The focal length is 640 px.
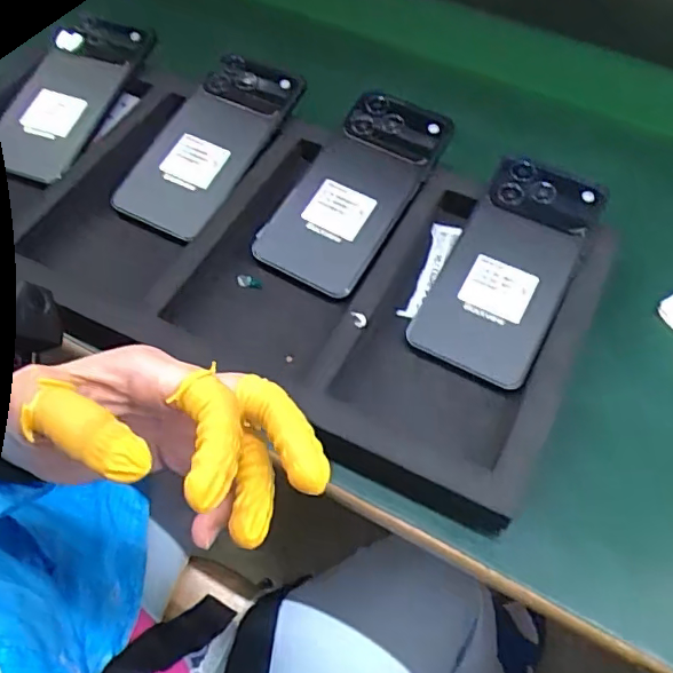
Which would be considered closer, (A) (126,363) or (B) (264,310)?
(A) (126,363)

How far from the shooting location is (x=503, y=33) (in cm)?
62.0

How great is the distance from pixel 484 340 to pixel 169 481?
35.5 centimetres

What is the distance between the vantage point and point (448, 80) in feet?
1.838

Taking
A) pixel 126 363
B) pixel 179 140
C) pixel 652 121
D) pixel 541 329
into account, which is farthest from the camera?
pixel 652 121

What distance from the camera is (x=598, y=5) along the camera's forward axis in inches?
39.72

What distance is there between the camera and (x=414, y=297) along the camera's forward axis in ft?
1.393

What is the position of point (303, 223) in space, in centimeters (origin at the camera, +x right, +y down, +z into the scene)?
(-2.3, -7.8, 44.1)

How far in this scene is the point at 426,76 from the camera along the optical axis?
0.562 m

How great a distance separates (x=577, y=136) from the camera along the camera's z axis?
20.34 inches

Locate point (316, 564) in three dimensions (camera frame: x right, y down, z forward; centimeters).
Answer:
(-2.0, 23.1, 64.5)

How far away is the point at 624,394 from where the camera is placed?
1.319 feet

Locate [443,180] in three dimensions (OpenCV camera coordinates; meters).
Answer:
(0.077, -0.112, 0.458)

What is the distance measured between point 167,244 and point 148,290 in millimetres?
48

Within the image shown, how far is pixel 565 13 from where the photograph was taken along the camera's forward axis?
3.360 ft

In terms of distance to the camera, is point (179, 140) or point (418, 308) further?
point (179, 140)

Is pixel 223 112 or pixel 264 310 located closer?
pixel 264 310

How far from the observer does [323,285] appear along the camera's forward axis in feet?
1.401

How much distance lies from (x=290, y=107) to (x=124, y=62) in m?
0.136

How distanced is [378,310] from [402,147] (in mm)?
135

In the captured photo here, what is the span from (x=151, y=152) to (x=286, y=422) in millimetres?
280

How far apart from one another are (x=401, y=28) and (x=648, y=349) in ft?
1.200

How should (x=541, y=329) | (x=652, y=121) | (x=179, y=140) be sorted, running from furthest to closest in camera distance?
(x=652, y=121) > (x=179, y=140) > (x=541, y=329)
